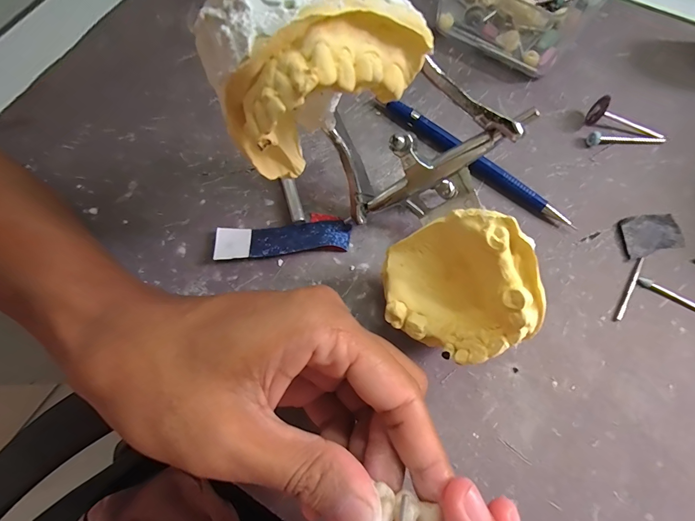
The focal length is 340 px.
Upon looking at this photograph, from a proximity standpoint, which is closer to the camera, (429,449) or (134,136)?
(429,449)

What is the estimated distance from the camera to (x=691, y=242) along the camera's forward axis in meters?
0.188

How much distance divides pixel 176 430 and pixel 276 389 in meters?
0.032

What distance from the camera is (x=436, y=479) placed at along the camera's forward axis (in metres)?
0.110

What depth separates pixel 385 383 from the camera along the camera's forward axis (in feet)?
0.379

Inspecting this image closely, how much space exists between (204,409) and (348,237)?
0.115 meters

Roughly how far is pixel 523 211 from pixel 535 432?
11.7cm

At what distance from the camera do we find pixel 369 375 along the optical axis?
0.380 feet

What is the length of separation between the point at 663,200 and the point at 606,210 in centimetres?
3.6

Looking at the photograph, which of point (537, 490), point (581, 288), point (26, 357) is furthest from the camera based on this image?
point (26, 357)

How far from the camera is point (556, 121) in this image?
21.5cm

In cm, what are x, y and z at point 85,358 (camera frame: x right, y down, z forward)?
(-8.6, 3.2, 11.1)

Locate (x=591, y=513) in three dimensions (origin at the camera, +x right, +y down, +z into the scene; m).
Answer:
(0.109, 0.113, 0.151)

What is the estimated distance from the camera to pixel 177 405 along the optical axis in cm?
10.3

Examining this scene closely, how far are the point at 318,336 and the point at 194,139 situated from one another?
0.550 ft

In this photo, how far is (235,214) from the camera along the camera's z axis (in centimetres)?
19.8

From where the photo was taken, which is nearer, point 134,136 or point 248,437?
point 248,437

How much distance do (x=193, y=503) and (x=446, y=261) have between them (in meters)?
0.400

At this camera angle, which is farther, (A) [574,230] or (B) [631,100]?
(B) [631,100]

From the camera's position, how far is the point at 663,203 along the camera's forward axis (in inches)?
7.71

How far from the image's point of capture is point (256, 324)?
0.113 meters

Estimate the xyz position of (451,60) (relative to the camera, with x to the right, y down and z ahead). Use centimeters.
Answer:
(7.1, -13.6, 23.1)

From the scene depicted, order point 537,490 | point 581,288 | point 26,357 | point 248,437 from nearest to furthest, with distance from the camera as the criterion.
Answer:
1. point 248,437
2. point 537,490
3. point 581,288
4. point 26,357
